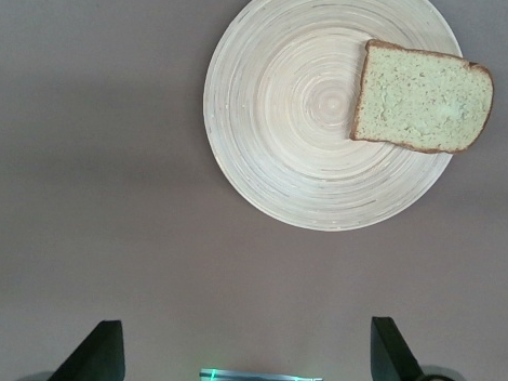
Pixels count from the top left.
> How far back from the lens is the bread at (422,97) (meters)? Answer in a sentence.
In this image, the depth of the bread at (422,97) is roughly 0.460 m.
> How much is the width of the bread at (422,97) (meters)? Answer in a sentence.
The breadth of the bread at (422,97) is about 0.139 m.
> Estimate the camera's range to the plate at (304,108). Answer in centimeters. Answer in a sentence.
In this image, the depth of the plate at (304,108) is roughly 50.6 cm.
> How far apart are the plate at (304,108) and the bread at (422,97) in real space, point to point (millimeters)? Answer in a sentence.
The plate at (304,108) and the bread at (422,97) are 135 mm apart.
